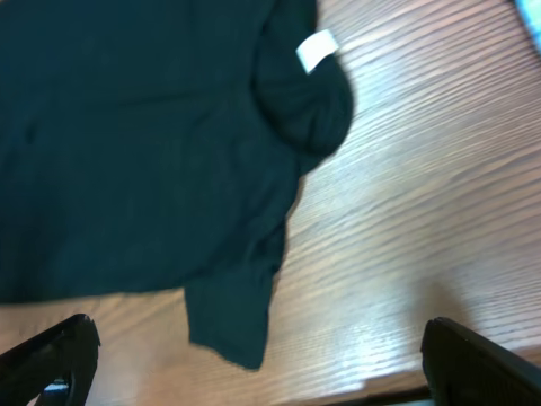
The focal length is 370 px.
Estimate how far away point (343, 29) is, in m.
0.365
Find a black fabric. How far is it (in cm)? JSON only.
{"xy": [141, 112], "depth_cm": 45.5}
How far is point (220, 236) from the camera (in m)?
0.441
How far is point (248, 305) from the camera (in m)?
0.438
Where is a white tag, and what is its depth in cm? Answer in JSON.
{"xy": [319, 45], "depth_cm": 37.3}
